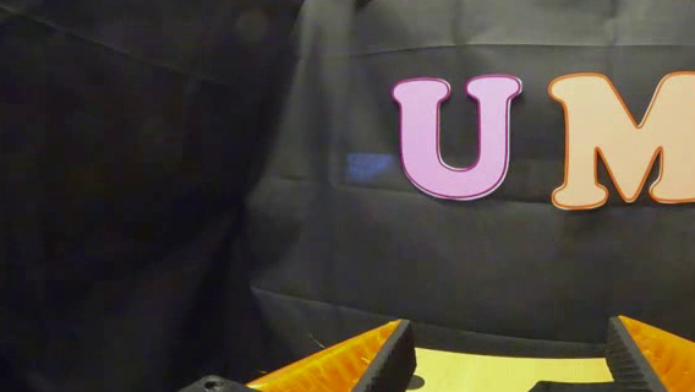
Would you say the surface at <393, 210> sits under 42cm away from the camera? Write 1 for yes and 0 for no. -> 0
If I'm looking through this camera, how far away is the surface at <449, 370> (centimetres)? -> 59.1
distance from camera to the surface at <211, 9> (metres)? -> 0.690
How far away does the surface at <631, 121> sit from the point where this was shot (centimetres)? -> 54.3
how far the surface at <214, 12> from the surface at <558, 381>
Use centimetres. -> 98.5
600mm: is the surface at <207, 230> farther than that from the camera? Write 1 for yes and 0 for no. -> 1
